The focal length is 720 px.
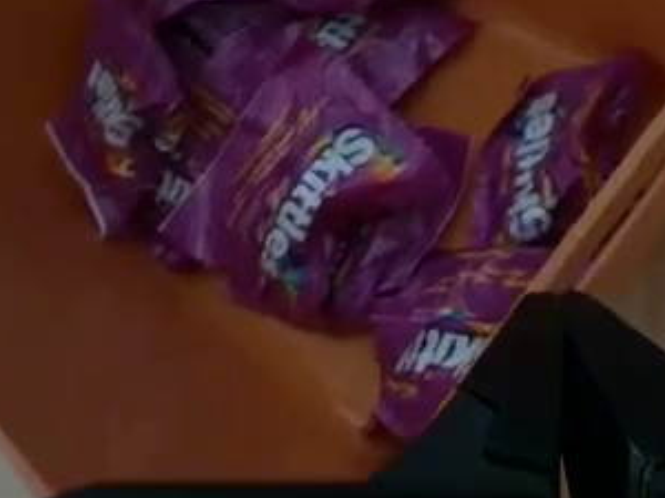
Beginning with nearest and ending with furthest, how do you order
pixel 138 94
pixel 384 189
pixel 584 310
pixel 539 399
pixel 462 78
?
pixel 539 399
pixel 584 310
pixel 384 189
pixel 462 78
pixel 138 94

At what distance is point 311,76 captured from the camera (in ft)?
0.76

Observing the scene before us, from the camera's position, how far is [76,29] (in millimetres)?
305

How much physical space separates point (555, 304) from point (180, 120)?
0.20 meters

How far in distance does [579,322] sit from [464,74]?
173mm

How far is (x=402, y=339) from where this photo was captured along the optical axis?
0.682ft

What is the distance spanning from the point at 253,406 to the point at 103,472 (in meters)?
0.07

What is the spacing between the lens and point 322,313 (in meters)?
0.23

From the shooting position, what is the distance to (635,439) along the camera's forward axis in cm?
6.1

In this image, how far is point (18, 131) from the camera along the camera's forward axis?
30.1cm

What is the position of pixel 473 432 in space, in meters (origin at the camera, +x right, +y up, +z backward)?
(0.013, -0.017, -0.065)

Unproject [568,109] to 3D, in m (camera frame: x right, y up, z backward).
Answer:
(0.071, 0.042, -0.206)

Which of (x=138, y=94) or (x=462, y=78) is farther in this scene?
(x=138, y=94)

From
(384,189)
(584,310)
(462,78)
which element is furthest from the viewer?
(462,78)

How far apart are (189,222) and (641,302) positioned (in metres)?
0.15

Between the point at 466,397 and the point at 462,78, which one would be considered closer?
the point at 466,397

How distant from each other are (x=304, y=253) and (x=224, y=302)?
0.165ft

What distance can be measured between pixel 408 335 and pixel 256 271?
57mm

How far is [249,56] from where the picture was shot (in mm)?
262

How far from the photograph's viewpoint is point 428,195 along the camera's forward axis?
217mm

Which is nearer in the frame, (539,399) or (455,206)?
(539,399)

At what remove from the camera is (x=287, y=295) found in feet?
0.76

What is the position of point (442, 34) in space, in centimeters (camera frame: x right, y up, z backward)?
(3.8, 7.6, -24.7)
